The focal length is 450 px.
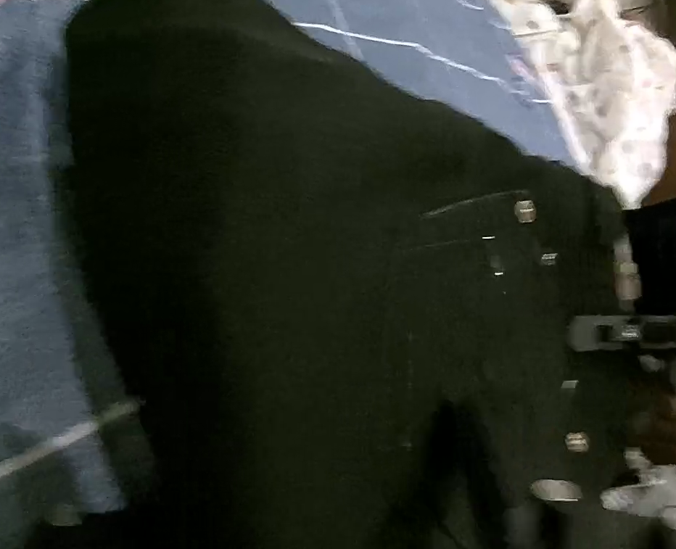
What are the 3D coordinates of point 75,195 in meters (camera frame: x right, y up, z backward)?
(-0.063, 0.019, -0.093)

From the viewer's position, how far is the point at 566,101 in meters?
0.887

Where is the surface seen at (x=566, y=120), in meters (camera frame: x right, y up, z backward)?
(0.496, 0.346, -0.850)

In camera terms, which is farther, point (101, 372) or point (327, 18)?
point (327, 18)

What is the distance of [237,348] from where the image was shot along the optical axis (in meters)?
0.090

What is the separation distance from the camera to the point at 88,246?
94 mm

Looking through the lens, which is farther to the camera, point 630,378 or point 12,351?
point 630,378

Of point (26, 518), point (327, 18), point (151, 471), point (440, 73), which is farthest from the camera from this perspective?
point (440, 73)

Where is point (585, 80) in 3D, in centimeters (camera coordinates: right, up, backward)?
(58.2, 47.4, -88.1)

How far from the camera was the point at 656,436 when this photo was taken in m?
0.251

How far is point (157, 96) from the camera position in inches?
3.39

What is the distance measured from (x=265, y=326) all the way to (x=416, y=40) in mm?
259

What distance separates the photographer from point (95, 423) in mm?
86

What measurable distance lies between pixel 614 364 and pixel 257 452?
214 millimetres

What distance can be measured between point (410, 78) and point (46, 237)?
22.0 centimetres

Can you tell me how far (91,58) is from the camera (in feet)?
0.285

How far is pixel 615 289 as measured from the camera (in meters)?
0.221

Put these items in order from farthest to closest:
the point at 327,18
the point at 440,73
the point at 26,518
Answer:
the point at 440,73, the point at 327,18, the point at 26,518

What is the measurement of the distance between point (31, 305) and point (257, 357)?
0.054 m

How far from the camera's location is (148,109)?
0.087 metres

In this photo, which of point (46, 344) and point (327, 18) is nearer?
point (46, 344)

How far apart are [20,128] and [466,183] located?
143mm

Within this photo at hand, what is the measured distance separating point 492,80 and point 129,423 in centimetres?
40.4
